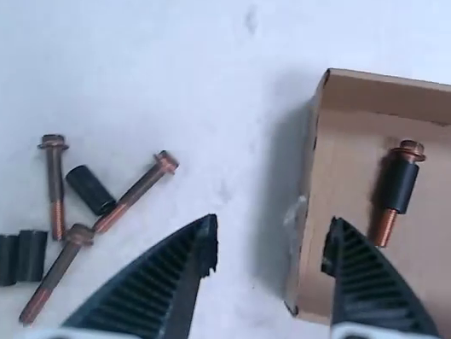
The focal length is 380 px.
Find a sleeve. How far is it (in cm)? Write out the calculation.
Location: (89, 187)
Edges: (72, 169), (108, 211)
Size in the image = √((108 - 72)² + (211 - 169)²) = 55 px
True size ≈ 3.6 cm
Distance = focal length · true size / size in the image = 380 · 3.6 / 55 = 24.9 cm
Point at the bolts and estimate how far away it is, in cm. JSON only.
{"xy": [53, 185], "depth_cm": 26.3}
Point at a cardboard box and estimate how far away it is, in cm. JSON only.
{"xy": [405, 90], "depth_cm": 23.4}
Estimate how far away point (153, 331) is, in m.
0.082
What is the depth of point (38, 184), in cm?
27.2
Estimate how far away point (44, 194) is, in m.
0.271
